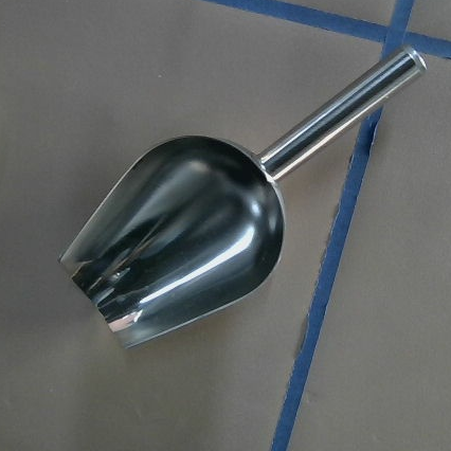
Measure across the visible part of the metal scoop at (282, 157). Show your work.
Real size ≈ 24.0 cm
Endpoints: (94, 302), (418, 53)
Size in pixels = √((418 − 94)² + (302 − 53)²) = 409 px
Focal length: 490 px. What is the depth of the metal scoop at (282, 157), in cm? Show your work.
Depth = focal length × real size ÷ size in pixels = 490 × 24.0 ÷ 409 = 28.8 cm
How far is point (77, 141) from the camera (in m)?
0.315
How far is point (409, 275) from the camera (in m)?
0.303
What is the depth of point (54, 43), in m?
0.312
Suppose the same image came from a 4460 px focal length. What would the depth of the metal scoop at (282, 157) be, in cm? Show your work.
Depth = focal length × real size ÷ size in pixels = 4460 × 24.0 ÷ 409 = 261.7 cm
